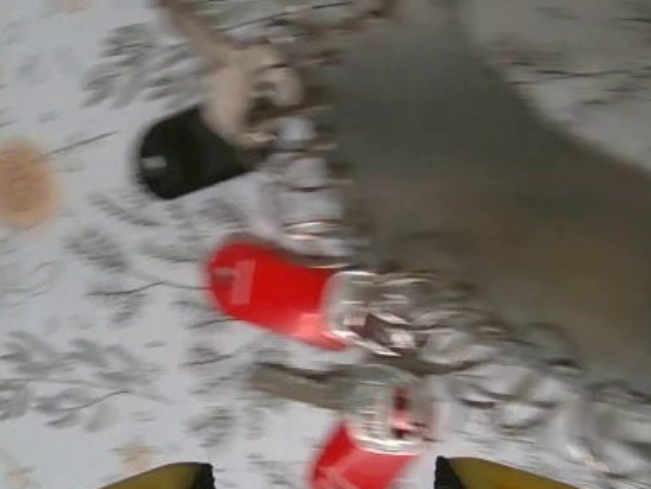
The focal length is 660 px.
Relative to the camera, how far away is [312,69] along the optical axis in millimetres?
165

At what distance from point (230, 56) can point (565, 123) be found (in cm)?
8.6

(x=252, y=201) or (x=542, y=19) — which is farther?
(x=252, y=201)

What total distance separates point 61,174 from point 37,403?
8.6 centimetres

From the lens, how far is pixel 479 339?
0.164 m

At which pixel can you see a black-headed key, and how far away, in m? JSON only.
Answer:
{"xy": [186, 152], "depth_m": 0.184}

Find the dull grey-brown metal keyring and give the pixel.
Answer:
(532, 223)

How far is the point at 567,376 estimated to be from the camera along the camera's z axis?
0.158 m

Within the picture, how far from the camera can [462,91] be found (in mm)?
152

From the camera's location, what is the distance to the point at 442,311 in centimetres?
16.6

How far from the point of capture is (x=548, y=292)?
6.09 inches

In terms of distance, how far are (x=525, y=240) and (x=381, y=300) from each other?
0.131 feet

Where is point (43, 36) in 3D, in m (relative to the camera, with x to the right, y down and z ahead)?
(-0.085, -0.063, 0.195)

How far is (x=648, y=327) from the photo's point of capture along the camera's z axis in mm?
148

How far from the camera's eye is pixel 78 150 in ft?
0.656

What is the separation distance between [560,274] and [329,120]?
0.067m

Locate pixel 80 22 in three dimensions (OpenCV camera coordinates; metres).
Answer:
(-0.071, -0.065, 0.189)

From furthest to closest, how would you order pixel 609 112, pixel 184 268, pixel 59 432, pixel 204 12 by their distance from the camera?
pixel 59 432, pixel 184 268, pixel 204 12, pixel 609 112

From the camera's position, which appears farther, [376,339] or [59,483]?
[59,483]
